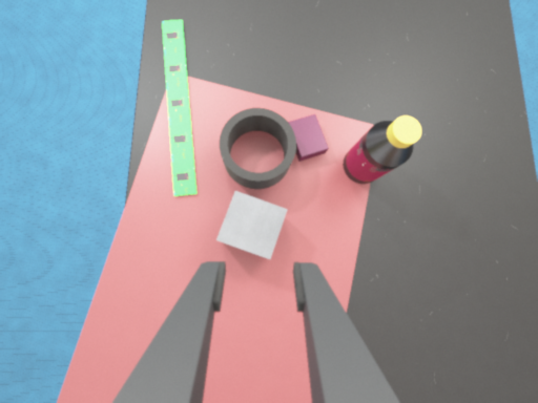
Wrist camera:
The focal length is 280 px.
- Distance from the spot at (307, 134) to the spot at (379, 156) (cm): 11.0
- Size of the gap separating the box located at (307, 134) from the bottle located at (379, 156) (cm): 2.8
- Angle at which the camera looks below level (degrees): 79
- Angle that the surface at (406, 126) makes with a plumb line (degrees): 90
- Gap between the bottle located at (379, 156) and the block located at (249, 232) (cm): 10.9
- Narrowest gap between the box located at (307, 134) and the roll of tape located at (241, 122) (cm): 0.5
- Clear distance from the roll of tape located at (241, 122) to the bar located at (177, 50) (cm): 4.0
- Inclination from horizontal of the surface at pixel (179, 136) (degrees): 0
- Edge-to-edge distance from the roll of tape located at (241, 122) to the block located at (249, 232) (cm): 1.9
